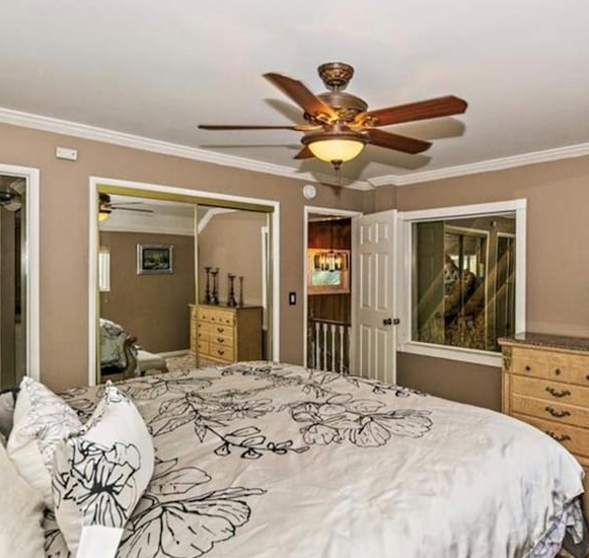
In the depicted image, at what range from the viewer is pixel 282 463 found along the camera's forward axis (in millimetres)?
1588

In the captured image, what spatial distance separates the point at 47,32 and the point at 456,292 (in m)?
4.15

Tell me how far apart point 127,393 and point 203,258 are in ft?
5.69

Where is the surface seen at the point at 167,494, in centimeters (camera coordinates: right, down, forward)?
(-36, 62, 137)

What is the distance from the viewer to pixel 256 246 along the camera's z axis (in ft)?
14.1

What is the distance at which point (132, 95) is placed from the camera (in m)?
2.57

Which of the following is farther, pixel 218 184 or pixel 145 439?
pixel 218 184

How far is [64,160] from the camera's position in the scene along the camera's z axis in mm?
3093

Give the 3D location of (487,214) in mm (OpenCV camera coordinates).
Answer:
(1751, -587, 4301)

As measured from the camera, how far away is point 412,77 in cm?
231

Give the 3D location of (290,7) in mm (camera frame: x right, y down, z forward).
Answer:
(-15, -982, 1686)

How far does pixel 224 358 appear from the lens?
163 inches

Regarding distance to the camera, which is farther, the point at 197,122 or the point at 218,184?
the point at 218,184

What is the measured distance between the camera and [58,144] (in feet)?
10.1

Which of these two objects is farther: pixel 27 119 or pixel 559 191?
pixel 559 191

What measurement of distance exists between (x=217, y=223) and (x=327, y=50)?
220 cm

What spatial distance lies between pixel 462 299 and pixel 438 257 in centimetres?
50

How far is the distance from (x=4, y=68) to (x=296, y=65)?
1.40 m

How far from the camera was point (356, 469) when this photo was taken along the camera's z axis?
5.06 feet

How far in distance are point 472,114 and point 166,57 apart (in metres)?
1.84

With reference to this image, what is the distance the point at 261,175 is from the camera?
13.8 feet

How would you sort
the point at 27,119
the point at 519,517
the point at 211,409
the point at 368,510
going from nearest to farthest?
1. the point at 368,510
2. the point at 519,517
3. the point at 211,409
4. the point at 27,119

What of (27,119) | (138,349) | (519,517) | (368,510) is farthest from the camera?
(138,349)
